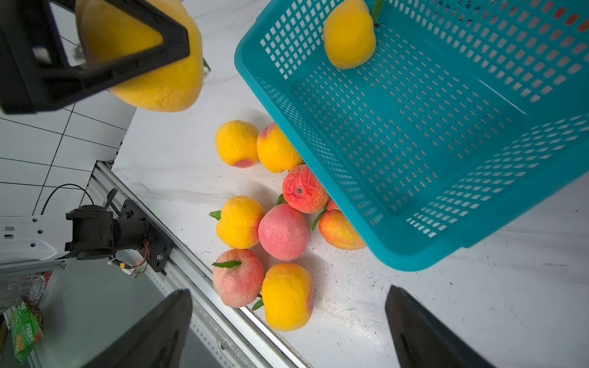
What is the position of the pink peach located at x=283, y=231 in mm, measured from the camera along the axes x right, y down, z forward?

(-7, 61, 280)

